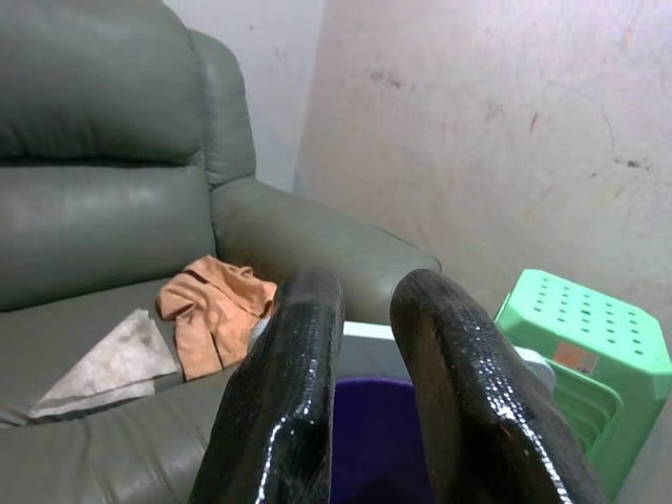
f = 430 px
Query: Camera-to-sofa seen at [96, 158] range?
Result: 0.855 meters
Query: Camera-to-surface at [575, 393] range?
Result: 0.673 meters
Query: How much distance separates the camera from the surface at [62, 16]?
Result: 0.782 meters
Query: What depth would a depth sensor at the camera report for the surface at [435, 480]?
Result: 0.072 meters
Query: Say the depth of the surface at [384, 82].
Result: 1.246 meters
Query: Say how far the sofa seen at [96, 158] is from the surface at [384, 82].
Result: 0.799 meters
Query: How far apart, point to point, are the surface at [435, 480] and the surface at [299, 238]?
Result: 0.819 meters
